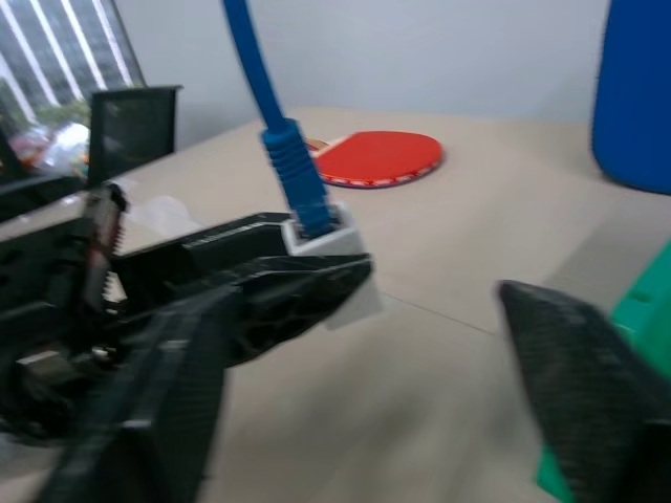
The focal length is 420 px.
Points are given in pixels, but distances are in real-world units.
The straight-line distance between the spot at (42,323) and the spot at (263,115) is 7 cm.
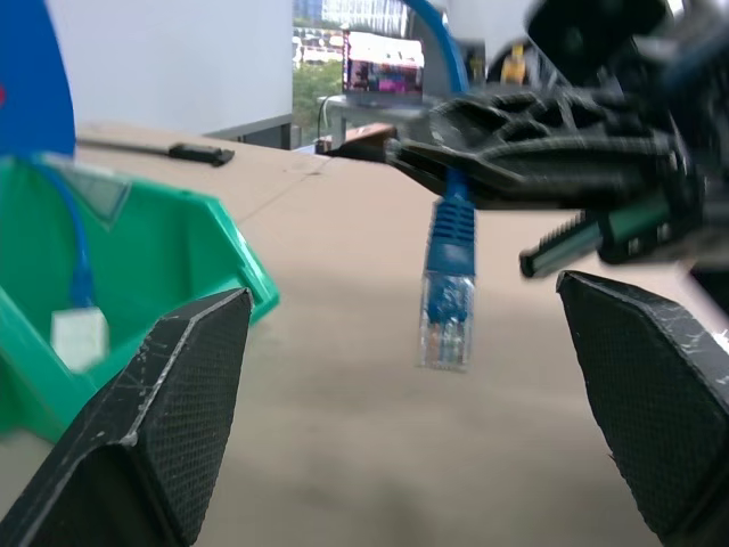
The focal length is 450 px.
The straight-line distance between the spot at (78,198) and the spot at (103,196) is 2 cm.
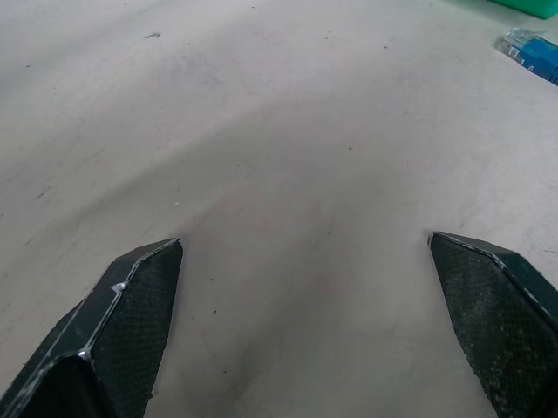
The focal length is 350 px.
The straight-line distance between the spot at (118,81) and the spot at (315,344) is 15 cm.
